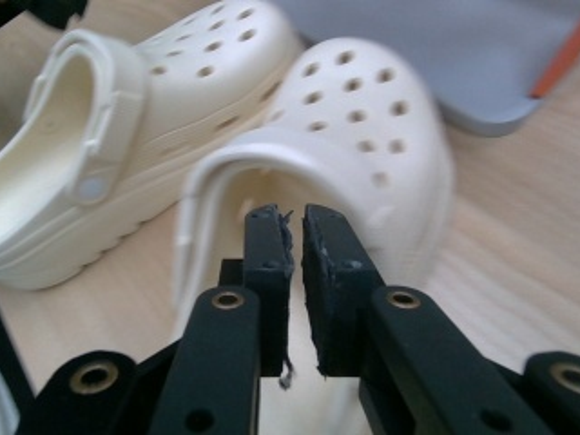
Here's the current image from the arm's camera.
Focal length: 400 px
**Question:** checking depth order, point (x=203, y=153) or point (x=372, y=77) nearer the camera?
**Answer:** The closer one is point (x=372, y=77).

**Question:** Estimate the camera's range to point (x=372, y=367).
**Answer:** It's about 0.078 m away.

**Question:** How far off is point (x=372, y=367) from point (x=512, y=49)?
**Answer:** It's about 0.263 m.

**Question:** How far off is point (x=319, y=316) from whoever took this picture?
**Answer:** Around 0.086 m.

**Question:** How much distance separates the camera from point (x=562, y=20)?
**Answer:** I'd say 0.267 m.

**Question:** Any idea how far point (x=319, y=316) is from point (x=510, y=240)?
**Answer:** Straight line: 0.171 m.

